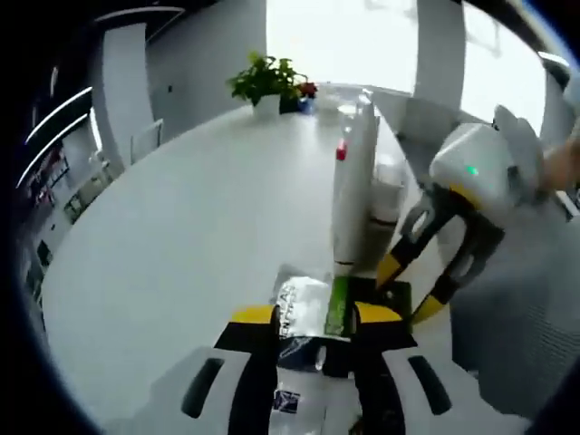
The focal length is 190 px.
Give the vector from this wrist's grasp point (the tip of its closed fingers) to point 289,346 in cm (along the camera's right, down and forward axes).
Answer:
(-1.6, 6.9, 3.5)

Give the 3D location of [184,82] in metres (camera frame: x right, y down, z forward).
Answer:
(-1.701, -1.917, 1.668)

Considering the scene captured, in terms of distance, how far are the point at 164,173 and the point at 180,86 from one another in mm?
2499

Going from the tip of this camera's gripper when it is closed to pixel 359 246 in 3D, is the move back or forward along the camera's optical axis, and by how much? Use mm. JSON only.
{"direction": "forward", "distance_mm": 60}

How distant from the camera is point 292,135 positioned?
61.5 cm

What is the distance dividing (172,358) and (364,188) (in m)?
0.264

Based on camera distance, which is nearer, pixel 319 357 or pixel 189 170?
pixel 319 357

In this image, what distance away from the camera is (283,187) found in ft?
1.193

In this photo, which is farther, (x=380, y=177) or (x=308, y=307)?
(x=308, y=307)

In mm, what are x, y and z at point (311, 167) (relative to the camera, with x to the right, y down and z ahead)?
(5, -127, 422)

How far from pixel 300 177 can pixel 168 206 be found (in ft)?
0.983

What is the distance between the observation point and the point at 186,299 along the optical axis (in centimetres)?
19.2

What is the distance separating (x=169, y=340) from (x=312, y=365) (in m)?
0.167

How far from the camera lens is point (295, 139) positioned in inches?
22.83

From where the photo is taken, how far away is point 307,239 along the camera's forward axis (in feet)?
0.867

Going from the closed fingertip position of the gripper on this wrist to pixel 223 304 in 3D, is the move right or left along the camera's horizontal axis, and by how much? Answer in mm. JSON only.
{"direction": "left", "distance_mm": 96}

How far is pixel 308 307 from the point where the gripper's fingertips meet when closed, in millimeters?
77

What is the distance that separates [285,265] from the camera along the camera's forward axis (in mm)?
233

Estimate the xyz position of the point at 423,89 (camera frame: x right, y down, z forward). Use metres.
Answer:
(1.246, -1.459, 1.430)

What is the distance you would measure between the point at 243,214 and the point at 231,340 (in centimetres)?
26.0

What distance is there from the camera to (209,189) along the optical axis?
0.369m

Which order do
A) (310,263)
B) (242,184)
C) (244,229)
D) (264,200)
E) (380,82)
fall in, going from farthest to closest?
1. (380,82)
2. (242,184)
3. (264,200)
4. (244,229)
5. (310,263)

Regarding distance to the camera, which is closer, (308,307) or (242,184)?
(308,307)

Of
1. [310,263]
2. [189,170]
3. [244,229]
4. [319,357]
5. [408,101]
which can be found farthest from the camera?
[408,101]

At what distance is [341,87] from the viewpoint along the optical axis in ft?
5.226

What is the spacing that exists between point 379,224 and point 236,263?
7.12 inches

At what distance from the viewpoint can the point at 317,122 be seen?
75.0 cm
